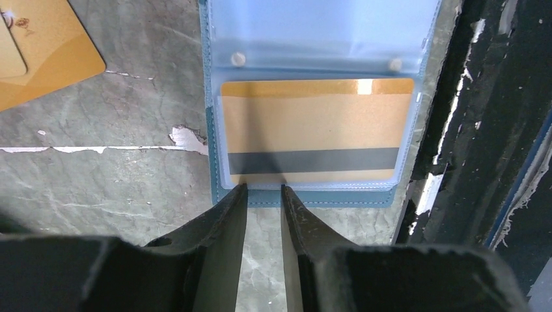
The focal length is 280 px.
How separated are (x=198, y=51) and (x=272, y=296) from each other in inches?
6.61

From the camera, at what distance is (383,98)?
12.7cm

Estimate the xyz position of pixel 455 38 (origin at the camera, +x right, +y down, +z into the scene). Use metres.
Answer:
(0.087, -0.057, 0.134)

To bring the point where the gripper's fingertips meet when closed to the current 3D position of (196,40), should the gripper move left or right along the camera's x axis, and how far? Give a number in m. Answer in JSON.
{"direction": "left", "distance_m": 0.028}

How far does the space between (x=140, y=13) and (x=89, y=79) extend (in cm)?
3.8

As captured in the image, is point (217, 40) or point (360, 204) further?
point (360, 204)

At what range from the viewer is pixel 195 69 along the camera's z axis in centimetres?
12.7

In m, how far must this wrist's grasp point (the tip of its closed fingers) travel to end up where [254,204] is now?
0.015

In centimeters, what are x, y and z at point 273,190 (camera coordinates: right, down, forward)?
(-0.1, 1.7, 15.2)

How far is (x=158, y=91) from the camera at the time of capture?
129 millimetres

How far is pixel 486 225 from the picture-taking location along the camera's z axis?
0.190 m

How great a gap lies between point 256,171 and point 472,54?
122 millimetres

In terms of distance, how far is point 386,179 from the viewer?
5.88 inches

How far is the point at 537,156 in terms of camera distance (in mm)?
166

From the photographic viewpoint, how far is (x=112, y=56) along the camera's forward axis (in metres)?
0.120

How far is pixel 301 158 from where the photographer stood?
14.0 cm

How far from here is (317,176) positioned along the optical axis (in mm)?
146

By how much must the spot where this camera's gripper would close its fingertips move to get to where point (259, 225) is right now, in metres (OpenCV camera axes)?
(-0.004, 0.024, 0.021)

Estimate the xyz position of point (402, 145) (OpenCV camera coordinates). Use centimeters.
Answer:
(6.3, -0.6, 13.9)

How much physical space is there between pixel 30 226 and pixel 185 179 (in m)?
0.090

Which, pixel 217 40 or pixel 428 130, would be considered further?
pixel 428 130

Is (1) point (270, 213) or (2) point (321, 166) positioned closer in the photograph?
(2) point (321, 166)

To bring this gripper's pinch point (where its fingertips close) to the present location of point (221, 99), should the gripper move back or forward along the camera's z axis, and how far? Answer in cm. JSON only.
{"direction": "back", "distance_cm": 2.5}

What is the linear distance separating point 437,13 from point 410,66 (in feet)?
0.079

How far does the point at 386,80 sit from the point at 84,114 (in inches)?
5.46
